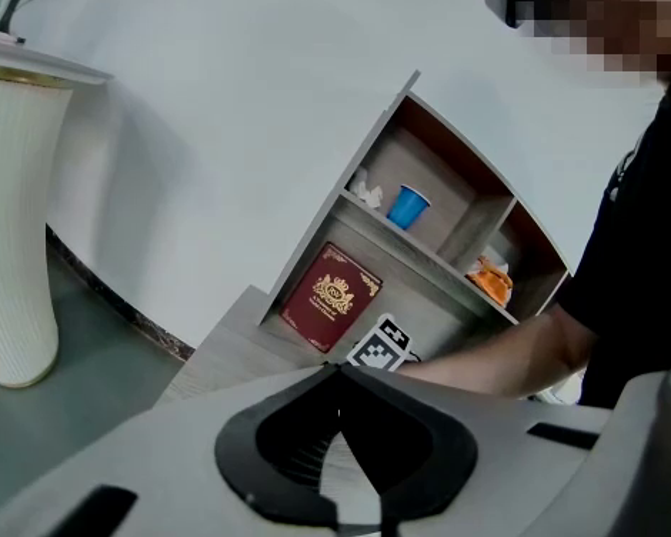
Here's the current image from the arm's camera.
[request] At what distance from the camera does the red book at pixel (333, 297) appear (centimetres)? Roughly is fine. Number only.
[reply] 49
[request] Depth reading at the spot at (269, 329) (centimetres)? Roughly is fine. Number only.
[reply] 48
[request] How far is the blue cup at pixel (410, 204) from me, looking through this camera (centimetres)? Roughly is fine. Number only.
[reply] 41
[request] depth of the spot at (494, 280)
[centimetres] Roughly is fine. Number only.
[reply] 50
